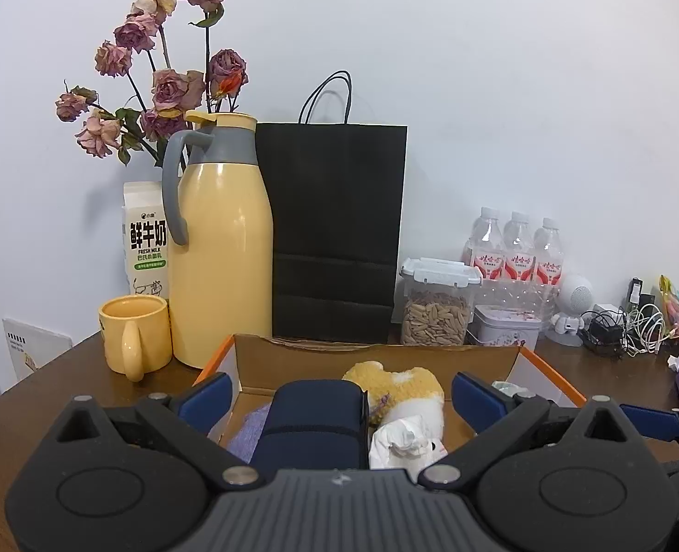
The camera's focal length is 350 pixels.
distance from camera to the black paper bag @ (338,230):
49.5 cm
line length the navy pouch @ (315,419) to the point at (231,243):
24.0 cm
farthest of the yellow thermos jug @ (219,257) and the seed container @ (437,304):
the seed container
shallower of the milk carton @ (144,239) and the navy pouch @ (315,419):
the navy pouch
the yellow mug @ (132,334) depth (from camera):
32.3 cm
